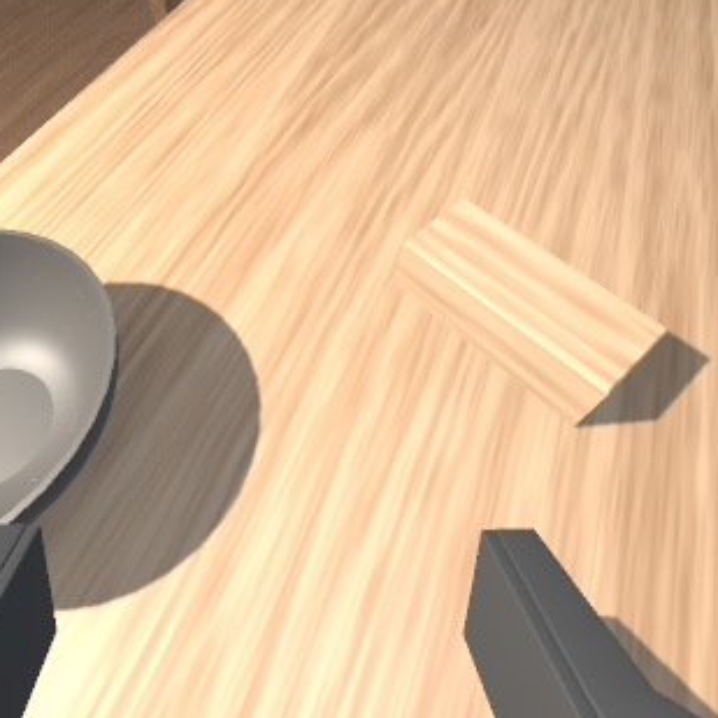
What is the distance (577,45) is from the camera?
0.442 m

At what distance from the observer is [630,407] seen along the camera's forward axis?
0.936ft

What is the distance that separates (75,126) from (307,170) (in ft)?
0.612

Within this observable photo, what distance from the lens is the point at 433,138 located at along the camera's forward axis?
374 millimetres

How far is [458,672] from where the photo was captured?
0.224 metres

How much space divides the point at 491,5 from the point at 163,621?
1.739 feet

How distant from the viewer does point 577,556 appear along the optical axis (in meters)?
0.249

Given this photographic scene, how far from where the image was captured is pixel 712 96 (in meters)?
0.416

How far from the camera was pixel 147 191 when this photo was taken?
0.328 m

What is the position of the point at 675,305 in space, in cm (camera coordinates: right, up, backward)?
(16.4, 3.3, -31.8)

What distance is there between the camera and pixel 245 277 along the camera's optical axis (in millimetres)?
301

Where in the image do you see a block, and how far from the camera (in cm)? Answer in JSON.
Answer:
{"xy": [526, 310], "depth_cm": 26.2}

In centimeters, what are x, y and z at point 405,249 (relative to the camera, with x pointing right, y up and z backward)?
(2.2, 5.9, -28.0)

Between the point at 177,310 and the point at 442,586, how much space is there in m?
0.185
